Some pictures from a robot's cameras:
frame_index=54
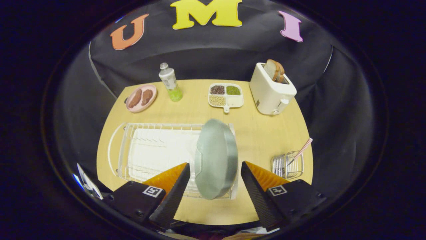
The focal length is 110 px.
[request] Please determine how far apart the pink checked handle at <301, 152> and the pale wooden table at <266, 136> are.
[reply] Estimated: 18 cm.
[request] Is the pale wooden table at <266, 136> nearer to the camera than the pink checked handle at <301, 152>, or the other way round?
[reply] That's the pink checked handle.
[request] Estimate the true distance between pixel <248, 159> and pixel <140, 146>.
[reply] Looks like 43 cm.
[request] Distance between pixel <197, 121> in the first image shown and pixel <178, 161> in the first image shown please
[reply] roughly 19 cm
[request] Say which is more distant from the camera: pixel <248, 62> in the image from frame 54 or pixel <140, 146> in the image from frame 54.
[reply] Pixel <248, 62> in the image from frame 54, it's more distant.
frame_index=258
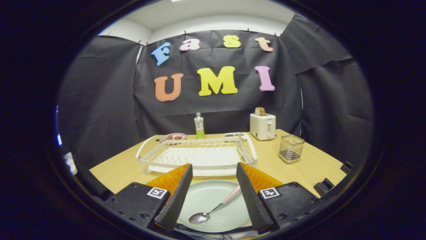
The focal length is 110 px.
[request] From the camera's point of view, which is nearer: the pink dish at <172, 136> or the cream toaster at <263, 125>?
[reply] That's the cream toaster.
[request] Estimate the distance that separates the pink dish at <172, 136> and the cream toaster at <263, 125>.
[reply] Estimated: 66 cm.
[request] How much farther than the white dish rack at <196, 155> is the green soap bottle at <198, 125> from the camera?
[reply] 23 cm more distance.
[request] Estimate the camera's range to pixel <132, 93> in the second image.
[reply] Depth: 80 cm.
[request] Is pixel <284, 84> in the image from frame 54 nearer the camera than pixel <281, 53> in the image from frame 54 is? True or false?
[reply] true
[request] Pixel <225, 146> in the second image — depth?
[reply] 57 cm.
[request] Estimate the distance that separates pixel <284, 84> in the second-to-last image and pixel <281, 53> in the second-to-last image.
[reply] The distance is about 31 cm.
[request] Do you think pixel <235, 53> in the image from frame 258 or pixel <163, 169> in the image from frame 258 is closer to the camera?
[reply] Pixel <163, 169> in the image from frame 258, I think.
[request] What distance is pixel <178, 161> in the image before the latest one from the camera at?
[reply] It's roughly 33 cm from the lens.
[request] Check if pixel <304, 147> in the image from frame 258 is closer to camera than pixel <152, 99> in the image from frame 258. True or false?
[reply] true
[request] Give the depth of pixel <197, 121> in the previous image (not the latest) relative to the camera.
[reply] 42 cm from the camera.
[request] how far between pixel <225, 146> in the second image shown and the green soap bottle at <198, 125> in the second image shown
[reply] My estimate is 23 cm.
